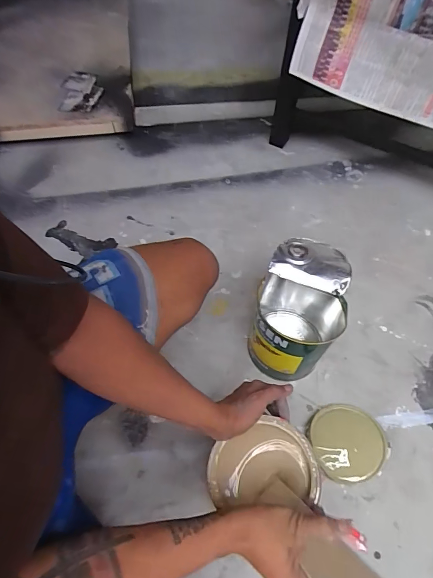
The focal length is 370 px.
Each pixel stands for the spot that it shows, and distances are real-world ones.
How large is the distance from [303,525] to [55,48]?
1490mm

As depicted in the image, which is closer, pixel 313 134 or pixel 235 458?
pixel 235 458

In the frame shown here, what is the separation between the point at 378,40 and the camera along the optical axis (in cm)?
82.5

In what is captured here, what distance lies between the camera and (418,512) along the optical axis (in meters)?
0.694

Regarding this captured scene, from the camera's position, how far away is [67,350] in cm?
39.6

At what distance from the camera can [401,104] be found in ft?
2.916

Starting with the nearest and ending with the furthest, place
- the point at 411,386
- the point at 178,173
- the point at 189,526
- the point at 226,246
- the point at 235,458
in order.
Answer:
the point at 189,526 < the point at 235,458 < the point at 411,386 < the point at 226,246 < the point at 178,173

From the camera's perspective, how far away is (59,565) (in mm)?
372

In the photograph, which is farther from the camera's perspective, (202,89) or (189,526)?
(202,89)

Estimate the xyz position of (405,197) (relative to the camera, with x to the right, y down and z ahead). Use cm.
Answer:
(54.4, -26.2, 106.7)

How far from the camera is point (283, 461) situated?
0.563 meters

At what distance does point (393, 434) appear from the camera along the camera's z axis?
0.760 meters

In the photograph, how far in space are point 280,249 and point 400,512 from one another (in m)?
0.545

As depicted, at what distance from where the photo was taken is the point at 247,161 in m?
1.145

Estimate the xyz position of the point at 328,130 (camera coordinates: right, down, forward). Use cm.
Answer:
(33.6, -47.7, 111.7)

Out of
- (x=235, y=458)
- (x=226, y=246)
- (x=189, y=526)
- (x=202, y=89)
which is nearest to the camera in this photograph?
(x=189, y=526)

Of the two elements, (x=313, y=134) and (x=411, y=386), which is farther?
(x=313, y=134)

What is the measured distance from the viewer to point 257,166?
3.723ft

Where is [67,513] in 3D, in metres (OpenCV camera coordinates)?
(-0.183, 0.275, 0.457)

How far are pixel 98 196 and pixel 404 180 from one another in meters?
0.891

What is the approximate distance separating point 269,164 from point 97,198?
520 millimetres

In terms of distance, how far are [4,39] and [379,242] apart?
1371 mm

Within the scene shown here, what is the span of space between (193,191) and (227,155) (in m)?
0.188
